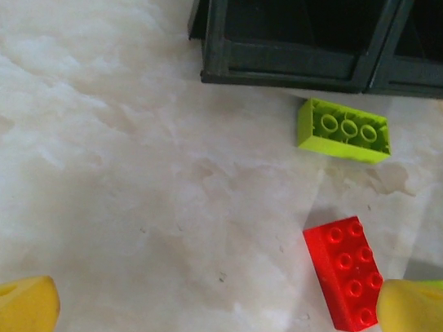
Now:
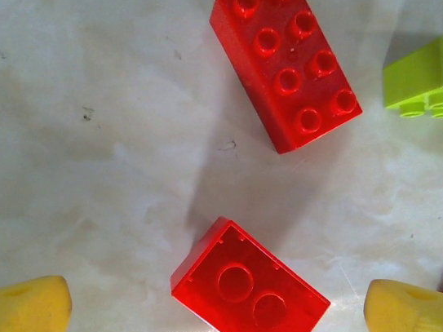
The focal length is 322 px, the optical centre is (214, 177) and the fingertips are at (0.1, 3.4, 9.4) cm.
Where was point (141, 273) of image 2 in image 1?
out of view
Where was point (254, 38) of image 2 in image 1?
[337, 258]
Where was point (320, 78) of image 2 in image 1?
[373, 290]
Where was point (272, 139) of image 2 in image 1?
[332, 318]
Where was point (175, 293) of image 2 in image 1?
out of view
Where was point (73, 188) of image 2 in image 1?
[203, 327]
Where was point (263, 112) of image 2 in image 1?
[332, 301]
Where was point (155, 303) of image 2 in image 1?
out of view
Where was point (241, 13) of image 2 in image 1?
[331, 241]
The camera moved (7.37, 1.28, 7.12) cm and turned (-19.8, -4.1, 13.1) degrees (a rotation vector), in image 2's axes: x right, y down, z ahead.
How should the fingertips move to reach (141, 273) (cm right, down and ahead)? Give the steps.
In image 1: out of view, so can't triangulate
Estimated depth ≈ 12.6 cm
Right of the camera = (x - centre x) × depth / focal length = (141 - 214) × 12.6 / 322 = -2.9 cm
Down from the camera = (y - centre y) × depth / focal length = (273 - 177) × 12.6 / 322 = 3.8 cm
From the fingertips = (right, down, depth) - fingertips = (-2.9, 3.8, 12.6) - (0.1, 3.4, 9.4) = (-3.0, 0.4, 3.2) cm
Would closing now pinch that exact spot? no
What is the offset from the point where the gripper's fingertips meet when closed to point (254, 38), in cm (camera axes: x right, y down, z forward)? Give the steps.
In image 1: (337, 258)
Lens distortion: small
Corrected for the turn = (337, 258) rotated by (19.8, 4.1, -13.1) degrees = (365, 113)
Disparity in x = 365 - 254 = 111 px
Pixels from centre = 365 - 214 = 151 px
Depth = (focal length × move right - pixels from centre × move ahead) / disparity = (322 × 7.37 - 151 × 7.12) / 111 = (2373.14 - 1075.12) / 111 = 1298.02 / 111 = 11.7 cm
Right of the camera = (x - centre x) × depth / focal length = (254 - 214) × 11.7 / 322 = 1.5 cm
Down from the camera = (y - centre y) × depth / focal length = (38 - 177) × 11.7 / 322 = -5.1 cm
From the fingertips = (right, down, depth) - fingertips = (1.5, -5.1, 11.7) - (0.1, 3.4, 9.4) = (1.4, -8.5, 2.3) cm
Would closing now pinch that exact spot? no
